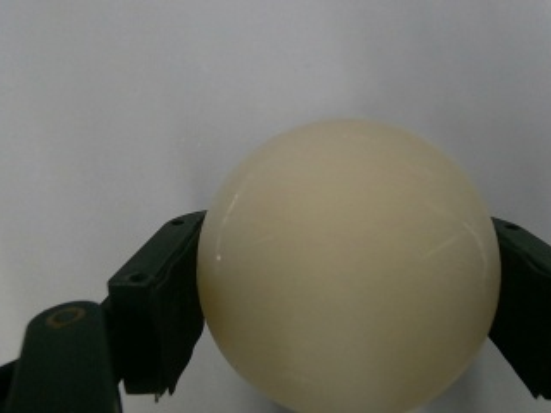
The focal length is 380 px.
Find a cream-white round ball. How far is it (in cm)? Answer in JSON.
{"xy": [348, 255], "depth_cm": 7.1}
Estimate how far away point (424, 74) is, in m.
0.108
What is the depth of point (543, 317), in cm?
6.9
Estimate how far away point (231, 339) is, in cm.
7.6
